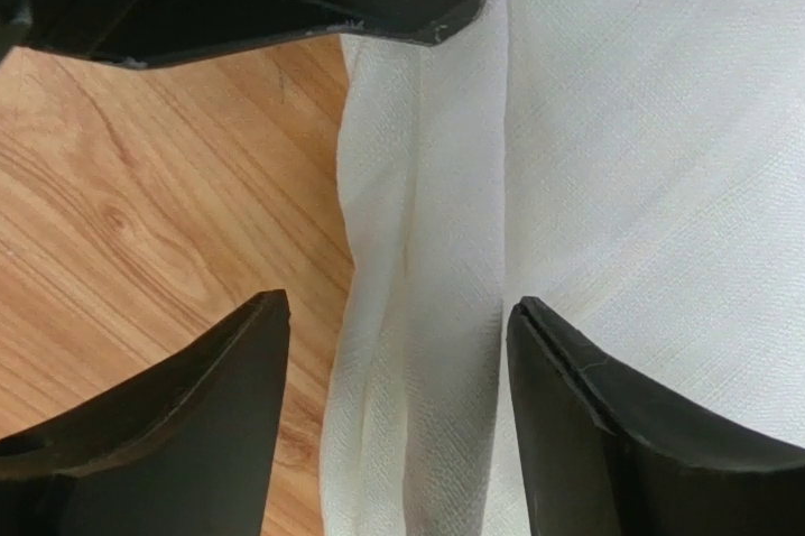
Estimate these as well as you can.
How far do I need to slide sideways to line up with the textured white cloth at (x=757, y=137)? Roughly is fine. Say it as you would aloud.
Right: nine centimetres.
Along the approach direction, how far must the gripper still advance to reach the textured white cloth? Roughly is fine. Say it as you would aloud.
Four centimetres.
